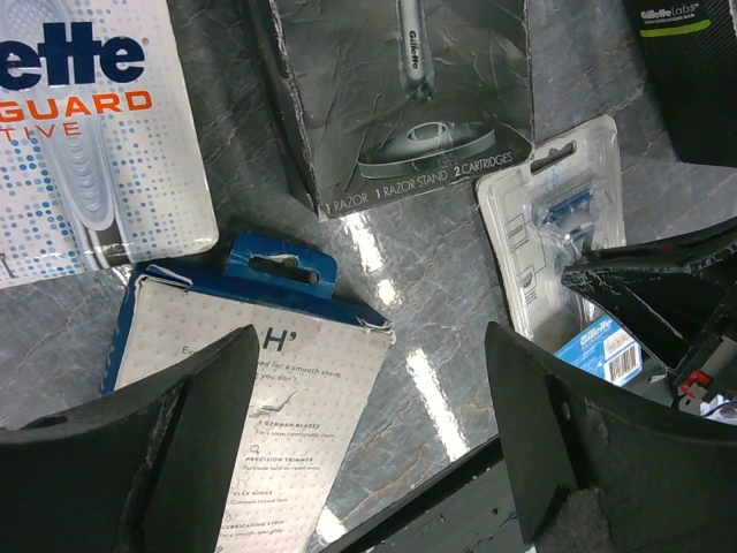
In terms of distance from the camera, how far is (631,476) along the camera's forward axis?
0.064 m

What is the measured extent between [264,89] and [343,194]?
0.210 feet

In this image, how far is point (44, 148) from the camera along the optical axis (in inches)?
5.92

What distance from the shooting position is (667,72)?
0.251 m

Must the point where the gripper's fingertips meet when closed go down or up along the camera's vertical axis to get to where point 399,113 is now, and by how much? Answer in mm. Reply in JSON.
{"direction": "up", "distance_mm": 79}

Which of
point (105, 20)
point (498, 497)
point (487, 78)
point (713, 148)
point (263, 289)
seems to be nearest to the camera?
point (105, 20)

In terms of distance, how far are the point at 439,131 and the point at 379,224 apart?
0.070 m

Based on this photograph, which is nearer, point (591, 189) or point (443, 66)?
point (443, 66)

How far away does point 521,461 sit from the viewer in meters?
0.112

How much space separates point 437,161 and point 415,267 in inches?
3.29

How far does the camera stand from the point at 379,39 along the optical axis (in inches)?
6.05

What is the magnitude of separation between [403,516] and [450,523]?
0.044 metres

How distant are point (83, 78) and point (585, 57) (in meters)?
0.240

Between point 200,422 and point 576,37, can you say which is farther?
point 576,37

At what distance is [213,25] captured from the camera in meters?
0.176

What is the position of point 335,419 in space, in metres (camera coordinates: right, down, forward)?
(-0.019, 0.069, 0.220)

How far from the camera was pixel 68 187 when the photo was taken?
156 millimetres

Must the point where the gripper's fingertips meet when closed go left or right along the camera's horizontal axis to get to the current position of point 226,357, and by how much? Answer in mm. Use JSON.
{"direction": "left", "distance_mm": 37}

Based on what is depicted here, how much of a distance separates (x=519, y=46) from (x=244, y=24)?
0.358 ft

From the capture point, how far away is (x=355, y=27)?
0.490 ft

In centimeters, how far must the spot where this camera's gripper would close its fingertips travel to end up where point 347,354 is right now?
6.4

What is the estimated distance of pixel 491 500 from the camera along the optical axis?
0.344m

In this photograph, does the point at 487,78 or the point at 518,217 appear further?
the point at 518,217

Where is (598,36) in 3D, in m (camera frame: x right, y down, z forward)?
(0.122, -0.132, 0.243)

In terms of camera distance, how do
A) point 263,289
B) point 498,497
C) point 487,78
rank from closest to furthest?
point 487,78 → point 263,289 → point 498,497

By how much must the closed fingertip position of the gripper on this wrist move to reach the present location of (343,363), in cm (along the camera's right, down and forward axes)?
(-1.3, 2.1, 6.1)

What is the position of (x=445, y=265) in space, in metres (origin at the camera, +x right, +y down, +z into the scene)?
(0.040, -0.007, 0.255)
